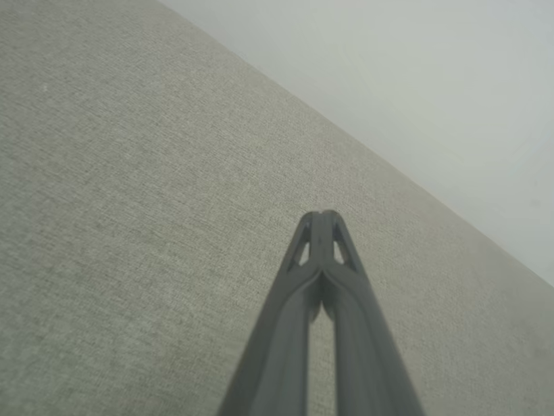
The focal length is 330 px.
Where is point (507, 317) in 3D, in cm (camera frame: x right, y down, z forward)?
(26.9, 13.1, 35.6)

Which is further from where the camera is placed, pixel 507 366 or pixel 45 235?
pixel 507 366

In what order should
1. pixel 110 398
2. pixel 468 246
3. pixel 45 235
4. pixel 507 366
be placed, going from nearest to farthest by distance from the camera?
pixel 110 398
pixel 45 235
pixel 507 366
pixel 468 246

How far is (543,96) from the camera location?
512 mm

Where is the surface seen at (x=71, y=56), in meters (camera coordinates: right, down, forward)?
(-0.153, -0.115, 0.270)

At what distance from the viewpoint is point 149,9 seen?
1.288 ft

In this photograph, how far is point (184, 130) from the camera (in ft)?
0.908

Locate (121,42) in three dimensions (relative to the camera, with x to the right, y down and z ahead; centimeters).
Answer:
(-13.8, -14.9, 31.5)

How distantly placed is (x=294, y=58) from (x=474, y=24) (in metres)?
0.304

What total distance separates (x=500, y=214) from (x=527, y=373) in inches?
18.33

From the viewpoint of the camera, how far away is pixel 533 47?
47.3 cm

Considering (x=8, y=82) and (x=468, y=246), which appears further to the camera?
(x=468, y=246)

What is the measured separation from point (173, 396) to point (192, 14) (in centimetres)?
59.2

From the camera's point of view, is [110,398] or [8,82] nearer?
[110,398]

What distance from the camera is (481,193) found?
657 millimetres

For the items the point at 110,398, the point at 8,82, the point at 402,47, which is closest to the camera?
the point at 110,398

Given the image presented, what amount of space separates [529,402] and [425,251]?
0.174m

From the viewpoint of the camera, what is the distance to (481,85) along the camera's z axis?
52.8 centimetres

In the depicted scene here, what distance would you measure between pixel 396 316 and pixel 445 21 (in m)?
0.479

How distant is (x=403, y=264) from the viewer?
313mm

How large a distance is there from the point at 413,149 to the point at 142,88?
20.21 inches

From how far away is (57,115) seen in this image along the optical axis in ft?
0.747

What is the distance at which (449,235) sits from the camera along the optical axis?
41.0cm
